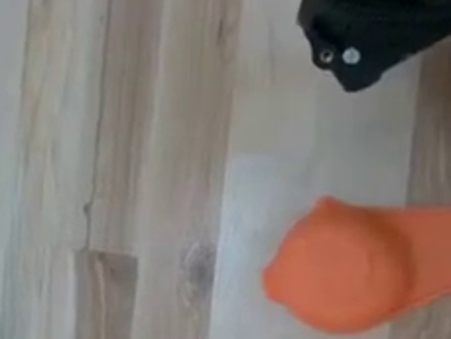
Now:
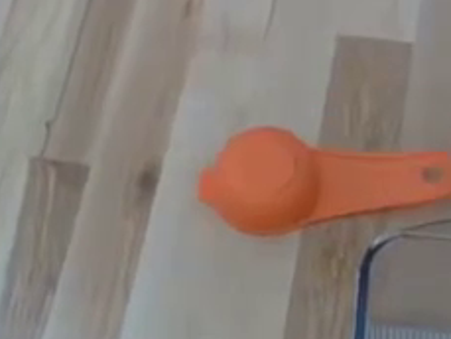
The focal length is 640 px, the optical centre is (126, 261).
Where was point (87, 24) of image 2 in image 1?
[108, 74]
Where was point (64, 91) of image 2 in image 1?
[96, 167]
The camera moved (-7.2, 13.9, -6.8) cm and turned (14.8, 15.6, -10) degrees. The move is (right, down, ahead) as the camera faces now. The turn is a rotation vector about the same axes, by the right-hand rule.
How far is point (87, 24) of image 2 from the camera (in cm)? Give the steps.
Match in image 1: (108, 74)
Lens distortion: small
Without the rotation = (108, 74) rotated by (-14.8, -15.6, 10) degrees = (-49, 225)
Disparity in y = 225 - 24 = 201 px
Pixels from centre = 225 - 261 = -36 px
Depth = (focal length * move down - pixels from centre * move ahead) / disparity = (640 * 13.9 - (-36) * (-6.8)) / 201 = (8896 - 244.8) / 201 = 8651.2 / 201 = 43.0 cm
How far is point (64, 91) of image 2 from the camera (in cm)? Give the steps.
Match in image 1: (96, 167)
Lens distortion: small
Without the rotation = (96, 167) rotated by (-14.8, -15.6, 10) degrees = (-82, 313)
Disparity in y = 313 - 91 = 222 px
Pixels from centre = 313 - 261 = 52 px
Depth = (focal length * move down - pixels from centre * move ahead) / disparity = (640 * 13.9 - 52 * (-6.8)) / 222 = (8896 - (-353.6)) / 222 = 9249.6 / 222 = 41.7 cm
